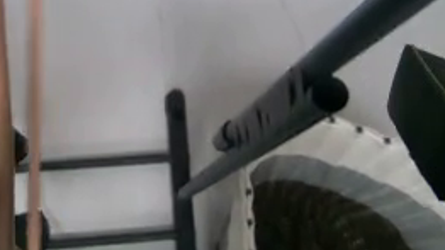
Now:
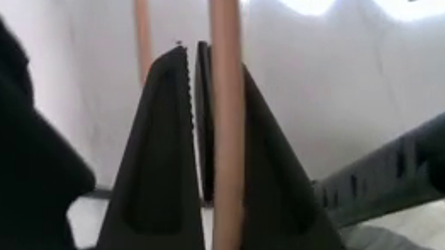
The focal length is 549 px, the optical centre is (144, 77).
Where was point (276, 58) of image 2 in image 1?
[188, 22]
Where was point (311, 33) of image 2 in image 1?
out of view
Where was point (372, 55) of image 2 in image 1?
[277, 8]
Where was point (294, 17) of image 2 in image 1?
out of view
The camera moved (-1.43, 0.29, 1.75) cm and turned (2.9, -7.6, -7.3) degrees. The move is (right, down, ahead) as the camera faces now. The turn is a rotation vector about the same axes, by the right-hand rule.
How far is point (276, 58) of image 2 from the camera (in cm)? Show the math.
In image 1: (188, 22)
Lens distortion: small
Corrected for the turn = (188, 22) rotated by (-2.9, 7.6, 7.3) degrees = (267, 60)
Parallax in x = 267 - 276 = -9 px, too small to triangulate
Depth ≈ 109.1 cm
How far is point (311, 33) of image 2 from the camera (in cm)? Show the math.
In image 1: out of view, so can't triangulate
Depth ≈ 110.5 cm
